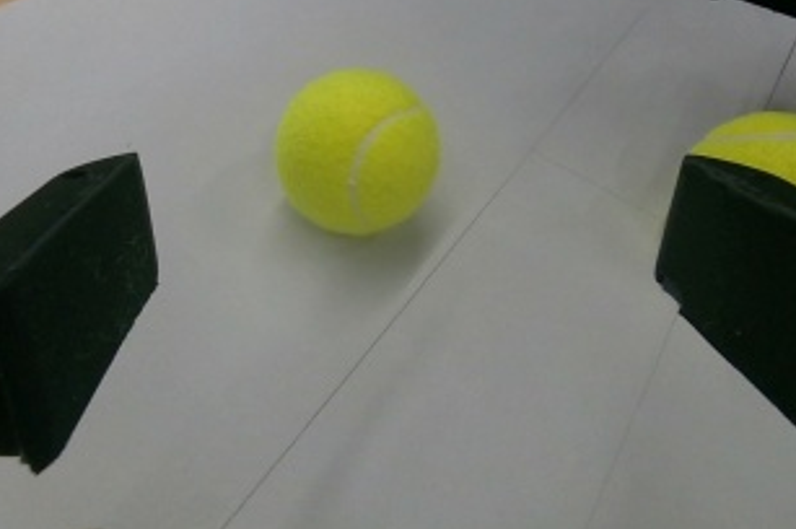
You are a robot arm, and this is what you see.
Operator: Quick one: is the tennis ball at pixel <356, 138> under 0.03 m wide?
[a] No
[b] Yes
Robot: a
